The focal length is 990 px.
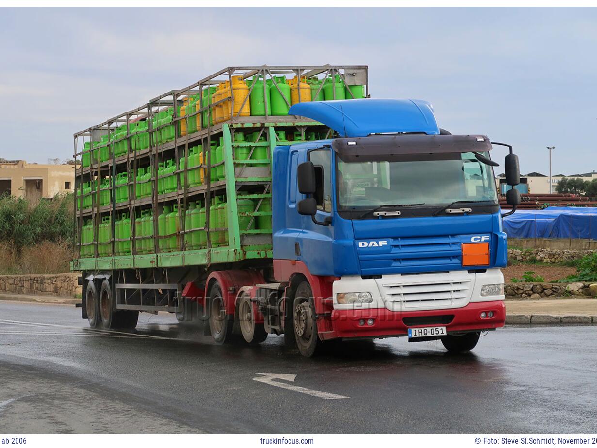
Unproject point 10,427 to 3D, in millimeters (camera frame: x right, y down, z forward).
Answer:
(-2395, 1689, 8223)

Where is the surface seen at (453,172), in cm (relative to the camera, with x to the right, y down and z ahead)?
(190, -63, 1217)

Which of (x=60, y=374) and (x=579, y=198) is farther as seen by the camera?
(x=579, y=198)

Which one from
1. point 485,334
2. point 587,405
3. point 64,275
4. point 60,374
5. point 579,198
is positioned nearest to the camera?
point 587,405

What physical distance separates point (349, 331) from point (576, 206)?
5051 cm

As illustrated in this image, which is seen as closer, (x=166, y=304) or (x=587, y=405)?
(x=587, y=405)

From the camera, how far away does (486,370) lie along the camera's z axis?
11119 mm

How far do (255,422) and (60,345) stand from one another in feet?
28.0

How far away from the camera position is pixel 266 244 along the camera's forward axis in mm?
14613

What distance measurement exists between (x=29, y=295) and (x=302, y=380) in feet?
93.0

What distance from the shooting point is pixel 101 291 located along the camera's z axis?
818 inches

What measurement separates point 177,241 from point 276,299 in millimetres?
3920

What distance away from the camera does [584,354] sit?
12.4 meters

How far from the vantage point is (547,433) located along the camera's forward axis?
7.37 m

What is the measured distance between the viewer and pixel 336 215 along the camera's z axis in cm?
1188

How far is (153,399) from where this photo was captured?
9.68m

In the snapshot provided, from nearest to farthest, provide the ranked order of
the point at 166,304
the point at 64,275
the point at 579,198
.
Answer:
the point at 166,304 → the point at 64,275 → the point at 579,198

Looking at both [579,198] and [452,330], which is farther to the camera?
[579,198]

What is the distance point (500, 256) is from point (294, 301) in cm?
272

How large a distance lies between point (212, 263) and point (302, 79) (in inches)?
125

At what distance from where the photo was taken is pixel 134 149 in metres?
18.9

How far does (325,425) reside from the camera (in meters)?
7.87

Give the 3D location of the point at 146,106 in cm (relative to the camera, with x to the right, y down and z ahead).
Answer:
(-283, -218, 1844)
